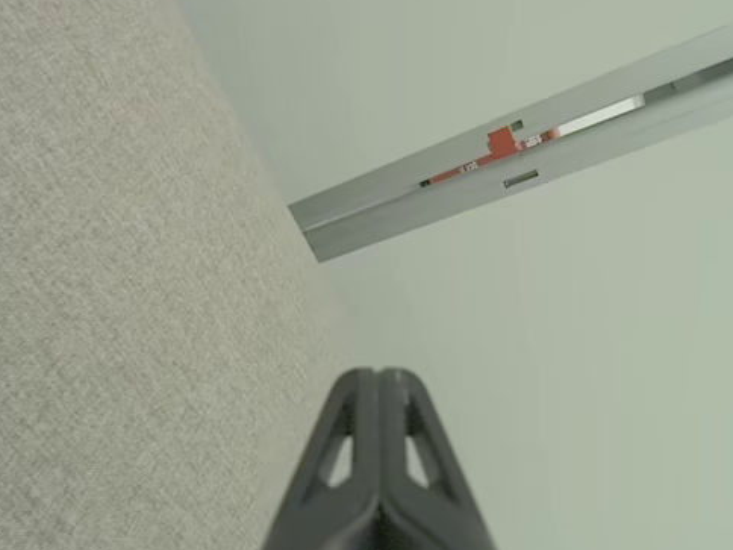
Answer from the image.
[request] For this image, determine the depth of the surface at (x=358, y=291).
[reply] Maybe 84.9 cm.
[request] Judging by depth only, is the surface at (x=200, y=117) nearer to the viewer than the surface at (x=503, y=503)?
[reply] Yes.
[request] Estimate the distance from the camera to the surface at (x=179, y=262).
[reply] 30.3 cm.
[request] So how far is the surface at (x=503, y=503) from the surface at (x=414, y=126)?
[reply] Looks like 51.8 cm.
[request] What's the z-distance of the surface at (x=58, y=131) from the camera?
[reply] Roughly 26.2 cm.
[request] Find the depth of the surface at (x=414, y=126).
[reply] 75.6 cm from the camera.
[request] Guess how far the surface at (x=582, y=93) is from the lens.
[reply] It's about 72.5 cm away.
